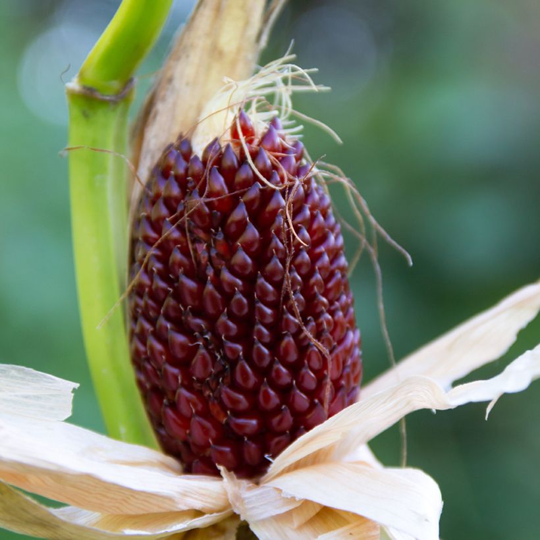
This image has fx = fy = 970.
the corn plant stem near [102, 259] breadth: 0.008 m.
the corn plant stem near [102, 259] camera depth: 0.157 m.
